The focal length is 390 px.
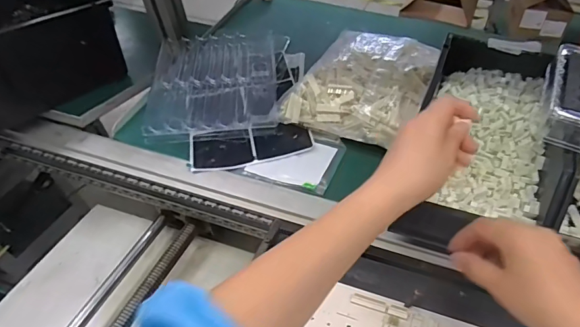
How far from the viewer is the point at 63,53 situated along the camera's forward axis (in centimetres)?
60.1

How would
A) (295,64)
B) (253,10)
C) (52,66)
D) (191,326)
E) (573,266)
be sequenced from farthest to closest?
(253,10) > (295,64) > (52,66) > (573,266) > (191,326)

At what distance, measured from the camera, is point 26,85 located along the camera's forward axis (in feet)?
1.903

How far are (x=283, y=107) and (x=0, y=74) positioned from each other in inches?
13.28

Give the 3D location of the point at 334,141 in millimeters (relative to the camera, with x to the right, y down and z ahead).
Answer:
(65, -30, 544)

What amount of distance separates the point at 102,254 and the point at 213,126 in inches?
10.23

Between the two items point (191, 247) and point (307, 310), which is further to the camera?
point (191, 247)

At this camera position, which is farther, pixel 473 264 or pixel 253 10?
pixel 253 10

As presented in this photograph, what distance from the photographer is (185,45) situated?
0.668 meters

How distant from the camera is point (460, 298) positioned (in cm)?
37.4

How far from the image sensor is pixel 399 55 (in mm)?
540

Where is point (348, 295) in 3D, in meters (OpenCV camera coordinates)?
(0.061, 0.134, 0.389)

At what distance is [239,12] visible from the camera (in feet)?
2.542

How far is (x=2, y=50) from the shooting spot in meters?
0.535

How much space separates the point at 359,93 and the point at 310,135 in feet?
0.292

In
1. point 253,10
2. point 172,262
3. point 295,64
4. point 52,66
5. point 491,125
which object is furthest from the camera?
point 253,10

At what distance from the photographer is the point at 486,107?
0.438m

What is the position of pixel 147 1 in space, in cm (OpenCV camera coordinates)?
(-20.0, -23.4, 63.3)

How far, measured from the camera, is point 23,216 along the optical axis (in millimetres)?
1045

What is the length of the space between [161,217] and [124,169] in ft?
0.272

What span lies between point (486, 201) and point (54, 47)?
0.582 metres

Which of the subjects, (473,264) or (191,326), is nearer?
(191,326)

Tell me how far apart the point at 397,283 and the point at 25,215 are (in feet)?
3.213
